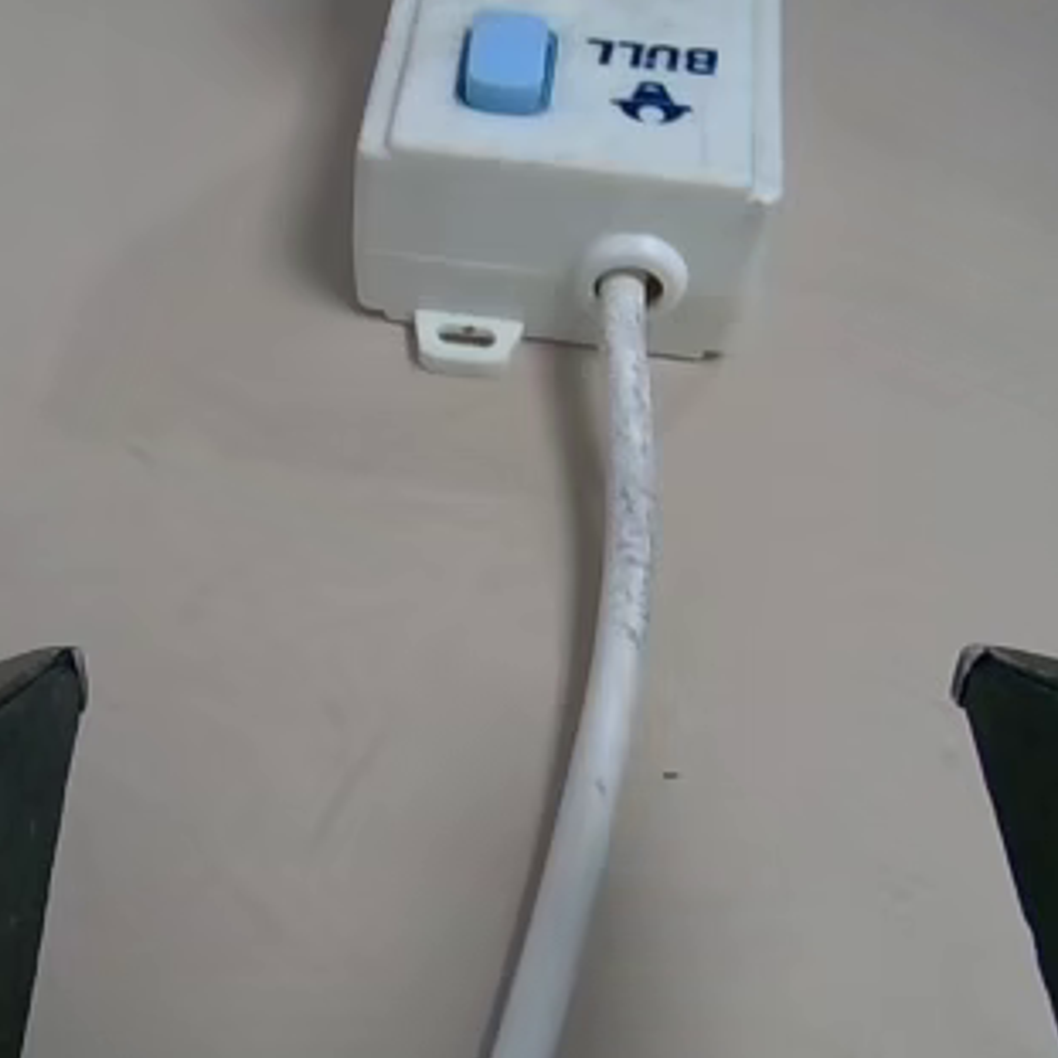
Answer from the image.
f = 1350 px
estimated width of the blue switch at [508, 66]:
1.2 cm
the blue switch at [508, 66] depth (from camera):
17.6 cm
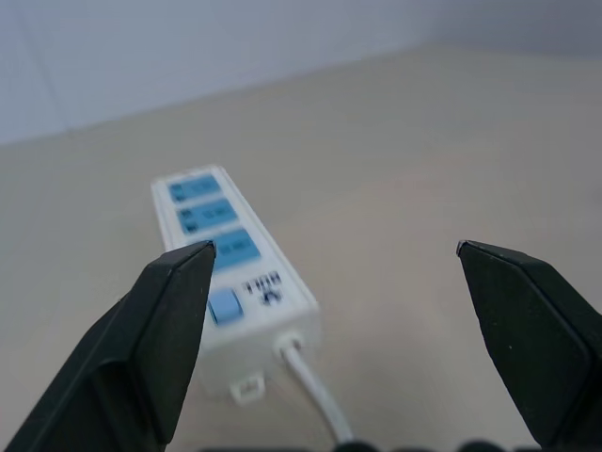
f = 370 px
estimated width of the small blue switch at [224, 306]:
1.2 cm
the small blue switch at [224, 306] depth (from camera):
15.8 cm
